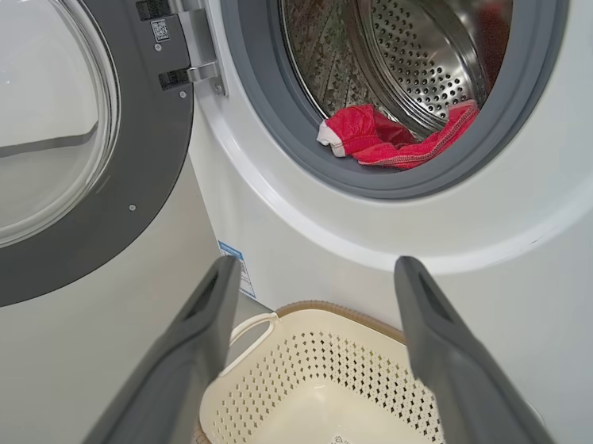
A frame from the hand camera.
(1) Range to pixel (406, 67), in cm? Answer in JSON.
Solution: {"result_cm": 71.8}
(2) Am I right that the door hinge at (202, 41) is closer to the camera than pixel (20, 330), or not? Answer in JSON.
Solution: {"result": true}
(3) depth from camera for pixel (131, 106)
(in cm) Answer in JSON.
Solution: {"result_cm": 43.8}
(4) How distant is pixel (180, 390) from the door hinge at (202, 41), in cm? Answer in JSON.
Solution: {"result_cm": 48.5}
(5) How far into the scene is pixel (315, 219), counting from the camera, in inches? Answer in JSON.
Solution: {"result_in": 19.7}
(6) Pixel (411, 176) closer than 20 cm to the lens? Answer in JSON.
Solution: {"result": false}
